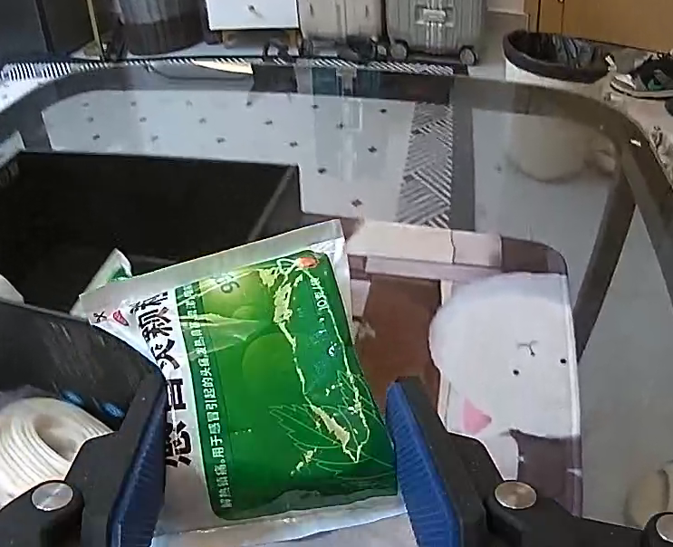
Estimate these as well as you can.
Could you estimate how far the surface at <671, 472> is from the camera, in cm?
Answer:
20.8
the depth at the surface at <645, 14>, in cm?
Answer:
192.1
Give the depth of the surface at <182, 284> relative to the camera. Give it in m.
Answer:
0.134
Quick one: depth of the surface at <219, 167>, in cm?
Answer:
26.7
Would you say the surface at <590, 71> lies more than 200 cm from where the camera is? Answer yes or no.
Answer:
No.
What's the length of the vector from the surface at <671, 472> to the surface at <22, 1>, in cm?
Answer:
249.9
